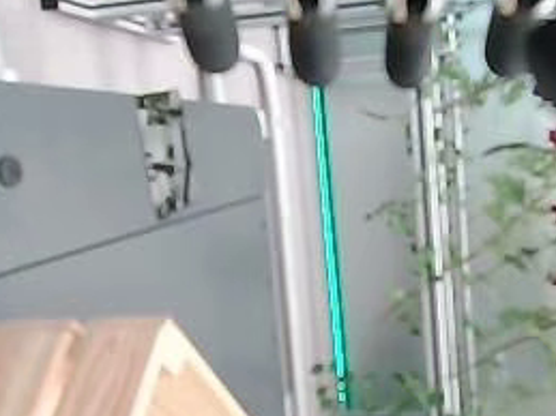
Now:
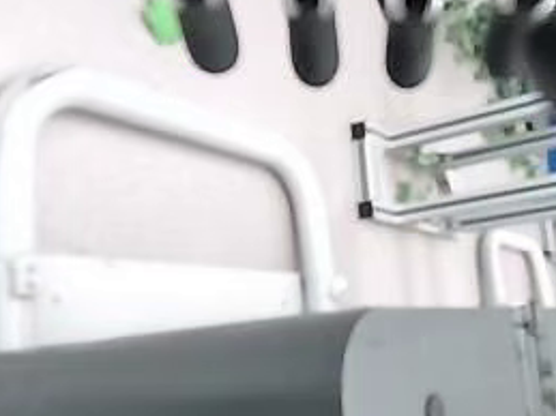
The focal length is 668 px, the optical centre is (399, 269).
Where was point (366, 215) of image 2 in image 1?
[50, 6]
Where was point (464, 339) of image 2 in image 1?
[56, 116]
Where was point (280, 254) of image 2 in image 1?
out of view
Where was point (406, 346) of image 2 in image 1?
out of view
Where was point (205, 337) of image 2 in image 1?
out of view
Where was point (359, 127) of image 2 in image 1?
out of view
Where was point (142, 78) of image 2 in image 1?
out of view
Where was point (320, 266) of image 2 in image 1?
out of view
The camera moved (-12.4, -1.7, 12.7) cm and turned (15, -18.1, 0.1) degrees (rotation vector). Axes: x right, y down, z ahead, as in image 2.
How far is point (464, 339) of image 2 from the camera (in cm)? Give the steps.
Same point in image 1: (56, 116)
Lens distortion: small
Corrected for the turn = (56, 116) rotated by (-15, 18.1, -0.1) degrees = (298, 301)
Parallax in x = 298 - 464 = -166 px
Pixels from centre = 298 - 399 = -101 px
Depth = (focal length * move right - pixels from centre * move ahead) / parallax = (668 * (-12.4) - (-101) * 12.7) / (-166) = (-8283.2 - (-1282.7)) / (-166) = -7000.5 / (-166) = 42.2 cm
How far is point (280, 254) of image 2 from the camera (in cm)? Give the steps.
Same point in image 1: out of view, so can't triangulate
Depth: about 90.3 cm
